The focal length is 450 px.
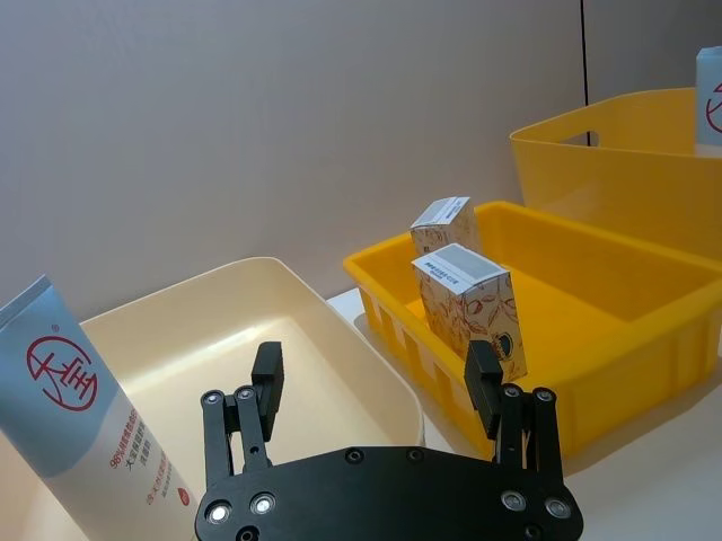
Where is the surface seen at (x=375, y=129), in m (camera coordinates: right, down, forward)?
(0.016, -0.154, 0.474)

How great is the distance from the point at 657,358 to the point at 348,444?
7.79 inches

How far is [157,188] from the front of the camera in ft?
1.364

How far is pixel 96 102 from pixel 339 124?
220 mm

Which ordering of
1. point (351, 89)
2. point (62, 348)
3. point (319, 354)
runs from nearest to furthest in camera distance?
point (62, 348)
point (319, 354)
point (351, 89)

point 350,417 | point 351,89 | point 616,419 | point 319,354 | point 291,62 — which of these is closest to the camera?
point 616,419

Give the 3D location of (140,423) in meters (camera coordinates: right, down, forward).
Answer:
(-0.116, 0.080, 0.233)

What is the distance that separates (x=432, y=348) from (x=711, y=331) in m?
0.160

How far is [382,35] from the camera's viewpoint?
44.5 cm

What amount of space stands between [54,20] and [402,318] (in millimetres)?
359

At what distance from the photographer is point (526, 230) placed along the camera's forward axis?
41.5cm

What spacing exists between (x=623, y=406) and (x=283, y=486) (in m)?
0.219

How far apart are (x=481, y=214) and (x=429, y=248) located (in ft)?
0.378

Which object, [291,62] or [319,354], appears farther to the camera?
[291,62]

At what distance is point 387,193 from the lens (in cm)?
50.4

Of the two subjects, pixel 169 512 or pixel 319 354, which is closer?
pixel 169 512

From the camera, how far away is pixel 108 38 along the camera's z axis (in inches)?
14.36

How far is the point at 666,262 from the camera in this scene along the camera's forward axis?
0.941ft

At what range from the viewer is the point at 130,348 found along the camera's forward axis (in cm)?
43.5

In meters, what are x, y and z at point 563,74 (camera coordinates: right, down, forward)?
(0.249, -0.242, 0.538)

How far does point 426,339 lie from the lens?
27.1cm

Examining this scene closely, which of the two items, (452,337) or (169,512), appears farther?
(452,337)

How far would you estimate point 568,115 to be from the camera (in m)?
0.520
